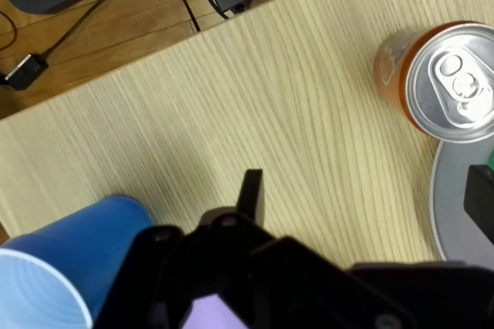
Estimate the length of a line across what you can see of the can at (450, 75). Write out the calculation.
Physical size ≈ 5.6 cm
Edge pixels: (441, 24), (462, 142)
Size in the image = √((462 - 441)² + (142 - 24)²) = 120 px
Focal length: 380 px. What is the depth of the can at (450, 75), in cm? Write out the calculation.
Distance from the camera = focal length × physical size / size in the image = 380 × 5.6 / 120 = 17.7 cm
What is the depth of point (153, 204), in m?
0.313
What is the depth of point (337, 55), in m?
0.273
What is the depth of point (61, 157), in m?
0.308
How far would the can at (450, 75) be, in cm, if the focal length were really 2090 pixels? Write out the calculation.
Distance from the camera = focal length × physical size / size in the image = 2090 × 5.6 / 120 = 97.5 cm
